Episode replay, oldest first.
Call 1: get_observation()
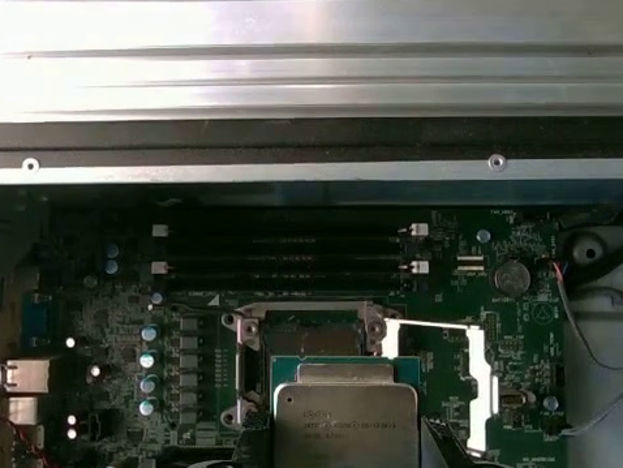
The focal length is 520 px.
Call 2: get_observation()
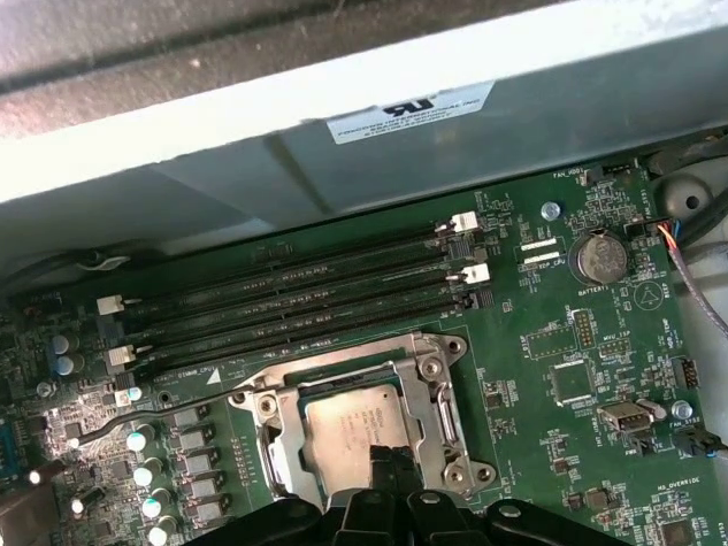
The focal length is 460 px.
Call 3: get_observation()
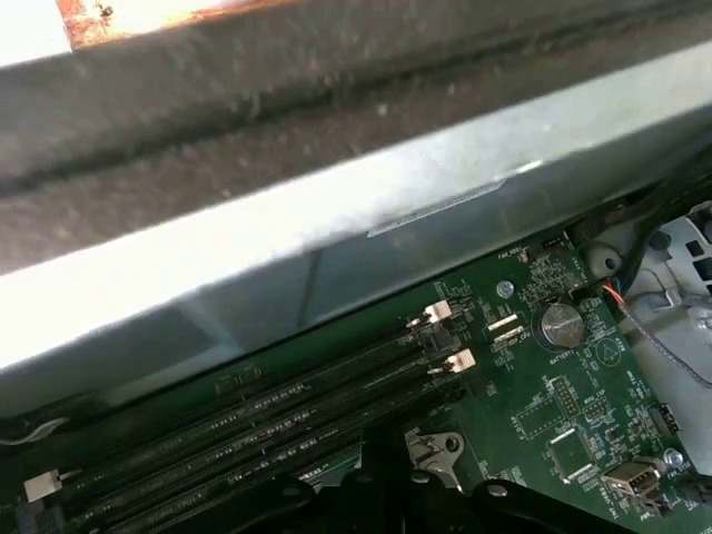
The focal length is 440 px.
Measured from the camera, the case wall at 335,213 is 3.1 centimeters away.
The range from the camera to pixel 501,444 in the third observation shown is 17.7 centimeters.
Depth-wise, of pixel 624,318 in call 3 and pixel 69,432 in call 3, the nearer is pixel 69,432 in call 3.
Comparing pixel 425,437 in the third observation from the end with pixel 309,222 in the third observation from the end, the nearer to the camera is pixel 425,437 in the third observation from the end.
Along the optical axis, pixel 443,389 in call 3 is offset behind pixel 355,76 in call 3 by 14.3 centimeters.
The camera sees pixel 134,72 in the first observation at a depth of 33.0 centimeters.
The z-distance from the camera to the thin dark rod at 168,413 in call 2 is 18.8 centimeters.
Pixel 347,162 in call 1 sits 15.1 centimeters from the camera.
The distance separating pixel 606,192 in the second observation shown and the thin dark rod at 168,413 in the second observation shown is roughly 20.6 centimeters.
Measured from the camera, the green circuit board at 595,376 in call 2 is 19.1 centimeters away.
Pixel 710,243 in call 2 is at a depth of 20.7 centimeters.
